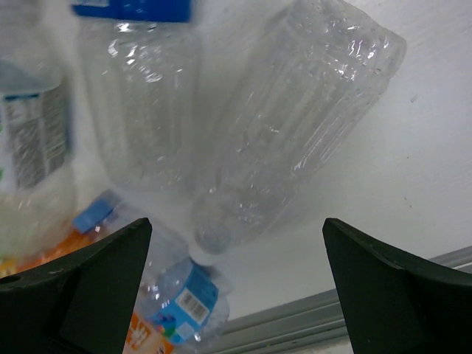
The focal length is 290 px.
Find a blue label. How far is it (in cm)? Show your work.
Pixel: (182, 318)
Edge pixels: (163, 335), (211, 281)
Size in pixels = sqrt((211 - 163)^2 + (335 - 281)^2) = 72 px
Actual size: about 6.0 cm
Depth = focal length * actual size / size in pixels = 290 * 6.0 / 72 = 24.2 cm
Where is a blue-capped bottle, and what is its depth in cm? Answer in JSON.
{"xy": [140, 47], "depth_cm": 19.9}
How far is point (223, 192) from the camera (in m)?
0.25
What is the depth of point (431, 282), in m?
0.07
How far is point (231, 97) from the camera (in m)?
0.21
